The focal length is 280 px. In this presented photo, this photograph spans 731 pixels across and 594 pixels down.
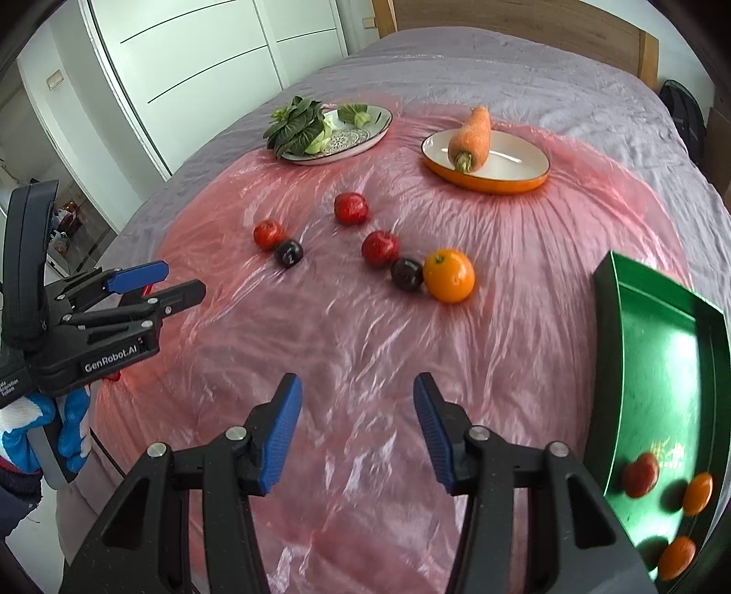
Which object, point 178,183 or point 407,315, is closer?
point 407,315

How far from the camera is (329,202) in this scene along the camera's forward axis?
29.8 centimetres

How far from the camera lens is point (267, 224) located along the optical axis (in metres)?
0.27

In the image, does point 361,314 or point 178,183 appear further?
point 178,183

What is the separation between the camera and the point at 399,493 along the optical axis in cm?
14.3

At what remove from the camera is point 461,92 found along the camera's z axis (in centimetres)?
43.7

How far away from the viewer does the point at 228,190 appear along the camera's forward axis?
1.111ft

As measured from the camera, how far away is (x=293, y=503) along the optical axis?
15.0cm

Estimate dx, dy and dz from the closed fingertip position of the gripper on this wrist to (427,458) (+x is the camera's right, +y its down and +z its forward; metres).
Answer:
(0.042, 0.057, 0.022)

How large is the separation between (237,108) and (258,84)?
16.7 cm

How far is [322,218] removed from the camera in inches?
11.29

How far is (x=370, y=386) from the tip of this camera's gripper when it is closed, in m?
0.06

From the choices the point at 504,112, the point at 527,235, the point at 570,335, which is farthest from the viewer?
the point at 504,112

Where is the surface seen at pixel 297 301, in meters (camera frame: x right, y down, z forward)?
(-0.051, -0.004, 0.237)

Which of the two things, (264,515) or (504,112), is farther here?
(504,112)

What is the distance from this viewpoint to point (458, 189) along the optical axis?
281 millimetres

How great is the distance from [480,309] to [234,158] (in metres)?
0.49

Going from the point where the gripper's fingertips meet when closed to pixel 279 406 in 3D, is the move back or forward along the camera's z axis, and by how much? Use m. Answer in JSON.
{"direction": "back", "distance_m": 0.039}

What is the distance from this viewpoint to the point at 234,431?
7.5 cm

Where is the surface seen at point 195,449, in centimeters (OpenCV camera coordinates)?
(-5.0, 4.4, 6.8)

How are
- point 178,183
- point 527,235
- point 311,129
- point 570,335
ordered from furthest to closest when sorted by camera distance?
point 178,183 > point 311,129 > point 527,235 > point 570,335

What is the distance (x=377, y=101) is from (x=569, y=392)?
1.814 ft

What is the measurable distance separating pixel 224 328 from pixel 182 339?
51 mm

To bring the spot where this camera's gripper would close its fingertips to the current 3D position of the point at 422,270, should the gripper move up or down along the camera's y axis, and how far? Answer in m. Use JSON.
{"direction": "up", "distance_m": 0.065}

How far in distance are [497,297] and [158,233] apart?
0.47 metres

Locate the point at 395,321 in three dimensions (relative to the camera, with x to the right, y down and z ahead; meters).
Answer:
(0.029, 0.012, 0.208)

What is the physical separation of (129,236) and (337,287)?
47.3cm
